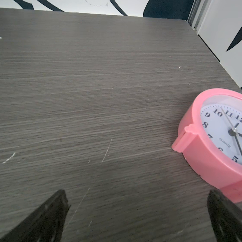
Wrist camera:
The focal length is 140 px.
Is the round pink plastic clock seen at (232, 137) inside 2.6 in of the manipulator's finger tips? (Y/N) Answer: N
